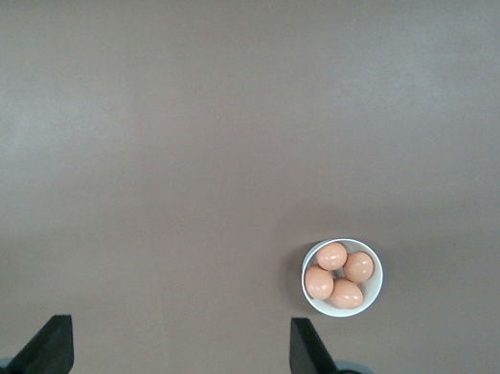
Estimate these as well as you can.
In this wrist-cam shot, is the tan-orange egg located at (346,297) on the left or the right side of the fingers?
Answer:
right
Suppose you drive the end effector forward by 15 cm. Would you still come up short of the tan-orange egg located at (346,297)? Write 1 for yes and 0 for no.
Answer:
1
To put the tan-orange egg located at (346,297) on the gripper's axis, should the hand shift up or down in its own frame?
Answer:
down
